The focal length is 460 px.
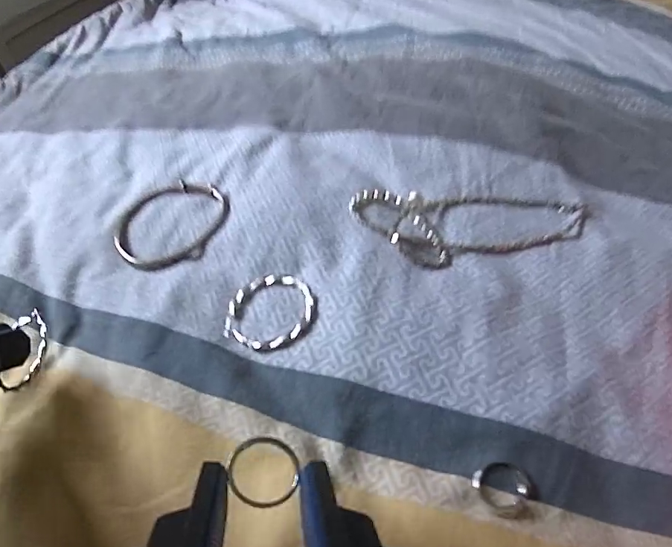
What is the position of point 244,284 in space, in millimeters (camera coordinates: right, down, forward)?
(-43, 5, 214)

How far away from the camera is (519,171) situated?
0.261 m

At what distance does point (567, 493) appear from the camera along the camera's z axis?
0.133 metres

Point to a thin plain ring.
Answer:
(263, 473)

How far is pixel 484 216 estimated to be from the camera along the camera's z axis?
233mm

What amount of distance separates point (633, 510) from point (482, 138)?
0.233m

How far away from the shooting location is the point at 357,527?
8.7 cm

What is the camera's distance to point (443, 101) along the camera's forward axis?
1.073 feet

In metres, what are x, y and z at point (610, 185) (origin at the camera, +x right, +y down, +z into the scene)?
(0.177, -0.064, 0.253)

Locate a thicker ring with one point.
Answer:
[505,487]

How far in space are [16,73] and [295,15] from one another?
49.6 cm

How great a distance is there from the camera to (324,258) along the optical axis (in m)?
0.219

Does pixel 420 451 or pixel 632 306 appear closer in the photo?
pixel 420 451

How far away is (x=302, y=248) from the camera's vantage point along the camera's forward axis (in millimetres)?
226

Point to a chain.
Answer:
[480,227]

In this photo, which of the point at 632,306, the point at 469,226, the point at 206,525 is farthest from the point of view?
the point at 469,226

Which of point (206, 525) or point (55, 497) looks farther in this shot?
point (55, 497)

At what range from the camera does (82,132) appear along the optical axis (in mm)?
385

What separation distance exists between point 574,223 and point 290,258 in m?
0.156

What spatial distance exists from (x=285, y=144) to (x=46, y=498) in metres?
0.251
